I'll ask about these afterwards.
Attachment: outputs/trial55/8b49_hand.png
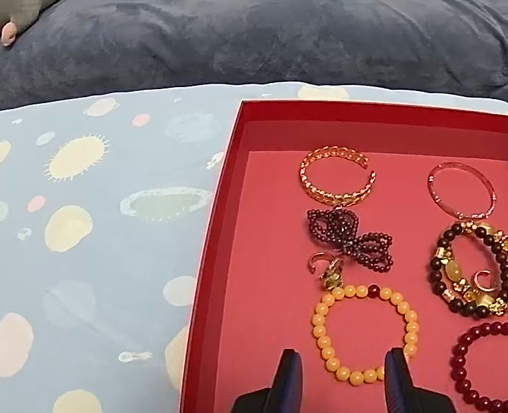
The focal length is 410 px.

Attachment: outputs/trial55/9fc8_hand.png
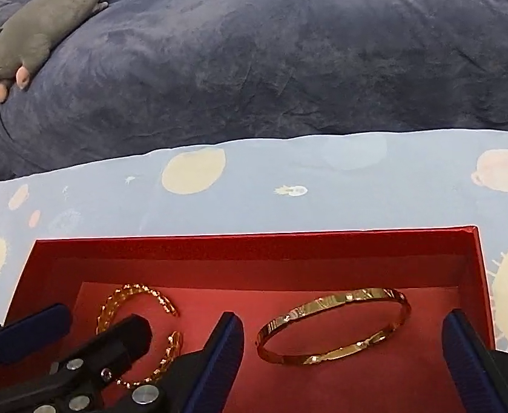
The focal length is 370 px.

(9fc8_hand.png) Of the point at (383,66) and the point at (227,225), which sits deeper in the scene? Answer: I think the point at (383,66).
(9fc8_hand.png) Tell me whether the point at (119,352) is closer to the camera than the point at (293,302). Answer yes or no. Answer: yes
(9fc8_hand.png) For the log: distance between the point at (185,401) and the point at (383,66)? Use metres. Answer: It's about 0.616 m.
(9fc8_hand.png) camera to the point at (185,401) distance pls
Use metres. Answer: It's roughly 0.078 m from the lens.
